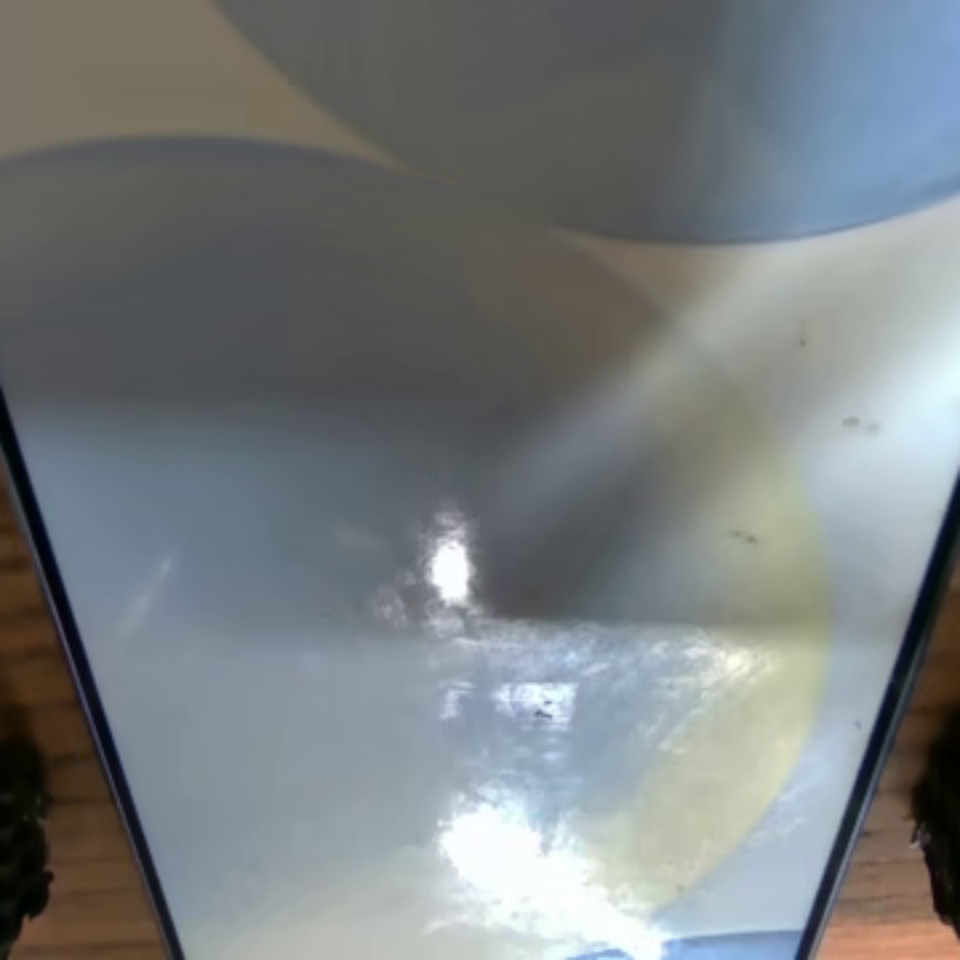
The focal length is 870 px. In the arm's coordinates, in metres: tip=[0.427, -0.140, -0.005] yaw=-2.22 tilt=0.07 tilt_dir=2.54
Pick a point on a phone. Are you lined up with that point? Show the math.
Phone: at (497, 305)
Spot straight below the gripper: (453, 788)
Offset right in the image ≈ 0.003 m
Offset up in the image ≈ 0.055 m
Image right, in the arm's axes = (cos(yaw), sin(yaw)) = (cos(-2.22), sin(-2.22)) = (-0.605, -0.797)
Image up, in the arm's axes = (-sin(yaw), cos(yaw)) = (0.797, -0.605)
Move = offset right * image right + offset up * image up = 0.003 * (-0.605, -0.797) + 0.055 * (0.797, -0.605) = (0.042, -0.036) m
Target = tip + move = (0.427, -0.140) + (0.042, -0.036) = (0.469, -0.176) m
Distance to move = sqrt(0.042^2 + (-0.036)^2) = 0.055 m
Lined up (within 0.02 m)? 0.055 >= 0.02, so no
